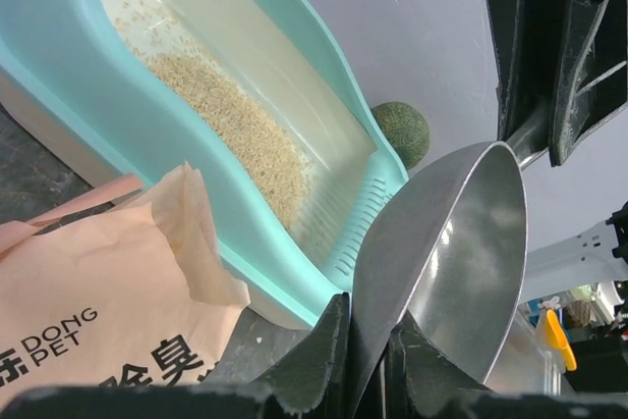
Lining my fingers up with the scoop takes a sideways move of 3.5 cm to the right.
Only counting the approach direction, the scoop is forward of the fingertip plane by 3.3 cm.
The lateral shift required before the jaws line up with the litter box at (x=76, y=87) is 22.1 cm to the left.
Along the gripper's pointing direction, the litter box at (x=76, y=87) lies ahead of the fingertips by 22.1 cm.
